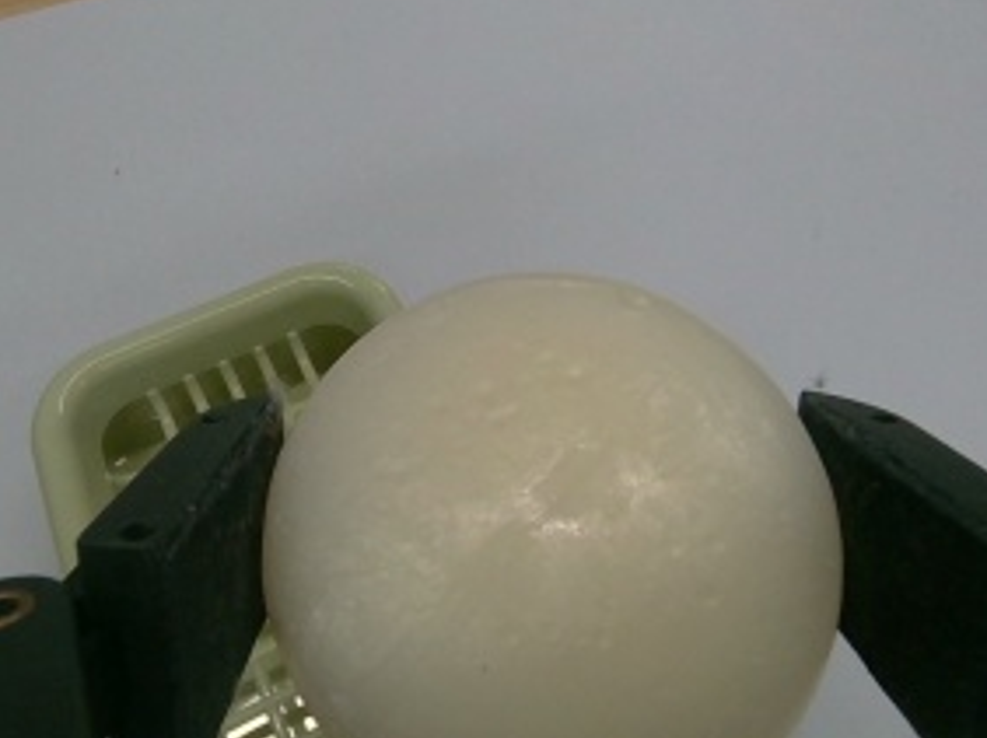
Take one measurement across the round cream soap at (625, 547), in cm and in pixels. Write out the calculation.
Physical size ≈ 6.2 cm
Opposite edges: (267, 547), (838, 547)
Size in pixels = 838 - 267 = 571 px
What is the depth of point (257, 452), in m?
0.086
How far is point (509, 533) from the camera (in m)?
0.074
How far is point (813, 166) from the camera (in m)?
0.235
